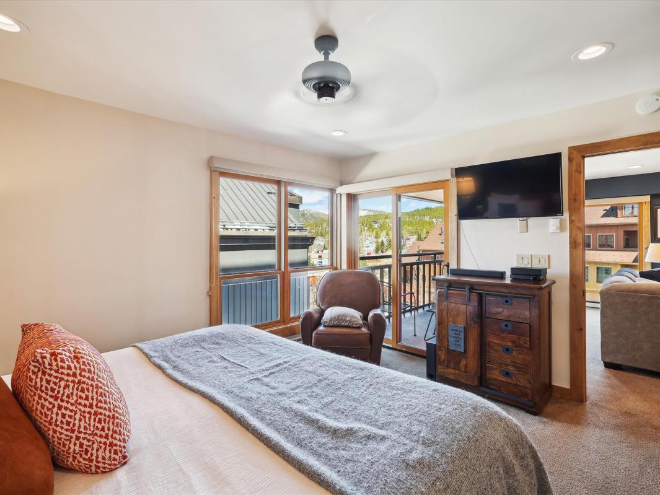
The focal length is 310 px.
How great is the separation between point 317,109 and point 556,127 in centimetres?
212

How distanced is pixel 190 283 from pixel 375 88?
2452mm

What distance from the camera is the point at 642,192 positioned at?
5280 mm

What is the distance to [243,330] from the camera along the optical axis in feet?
7.52

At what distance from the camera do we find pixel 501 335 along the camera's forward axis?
2508 millimetres

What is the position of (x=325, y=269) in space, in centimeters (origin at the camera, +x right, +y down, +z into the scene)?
(-6, 31, 440)

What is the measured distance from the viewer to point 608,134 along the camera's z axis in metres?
2.44

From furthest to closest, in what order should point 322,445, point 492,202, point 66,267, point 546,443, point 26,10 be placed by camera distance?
point 492,202 > point 66,267 > point 546,443 > point 26,10 > point 322,445

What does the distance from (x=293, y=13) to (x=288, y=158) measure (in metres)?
2.36

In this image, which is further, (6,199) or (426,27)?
(6,199)

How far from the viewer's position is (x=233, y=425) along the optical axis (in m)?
1.15

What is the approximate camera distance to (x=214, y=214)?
329cm

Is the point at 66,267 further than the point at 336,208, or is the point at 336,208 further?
the point at 336,208

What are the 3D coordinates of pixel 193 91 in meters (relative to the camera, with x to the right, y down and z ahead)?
(-1.03, -1.19, 2.41)

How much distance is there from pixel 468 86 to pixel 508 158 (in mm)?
1032

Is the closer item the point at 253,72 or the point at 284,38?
the point at 284,38

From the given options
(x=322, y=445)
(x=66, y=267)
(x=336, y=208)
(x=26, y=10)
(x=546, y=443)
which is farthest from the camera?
(x=336, y=208)

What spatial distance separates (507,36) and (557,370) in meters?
2.66

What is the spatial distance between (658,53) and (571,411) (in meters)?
2.56

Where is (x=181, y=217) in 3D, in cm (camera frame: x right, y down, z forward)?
(-143, -29, 309)

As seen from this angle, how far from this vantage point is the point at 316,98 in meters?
2.36

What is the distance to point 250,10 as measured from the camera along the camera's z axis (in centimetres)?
157

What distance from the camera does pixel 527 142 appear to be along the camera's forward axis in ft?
9.31
